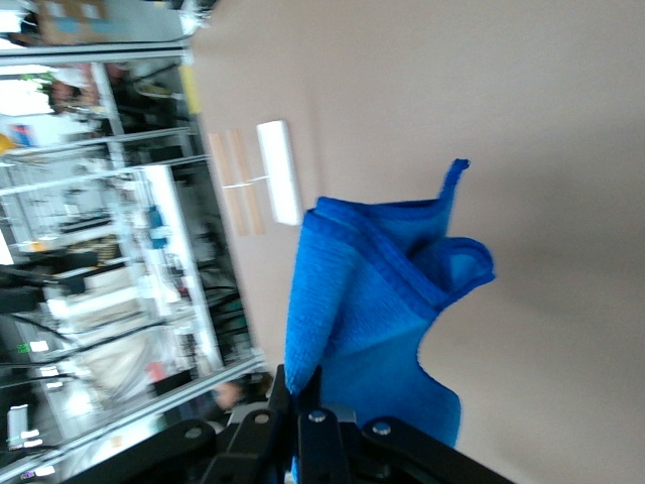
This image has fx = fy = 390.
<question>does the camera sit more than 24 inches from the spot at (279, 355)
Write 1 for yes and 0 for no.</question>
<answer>1</answer>
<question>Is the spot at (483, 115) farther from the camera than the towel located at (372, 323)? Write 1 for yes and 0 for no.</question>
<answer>1</answer>
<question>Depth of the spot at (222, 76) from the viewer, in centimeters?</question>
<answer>108.7 centimeters</answer>
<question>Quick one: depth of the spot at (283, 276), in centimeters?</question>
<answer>109.5 centimeters</answer>
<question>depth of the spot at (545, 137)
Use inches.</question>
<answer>15.5 inches</answer>
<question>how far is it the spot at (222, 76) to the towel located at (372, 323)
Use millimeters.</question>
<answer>1107 millimeters</answer>
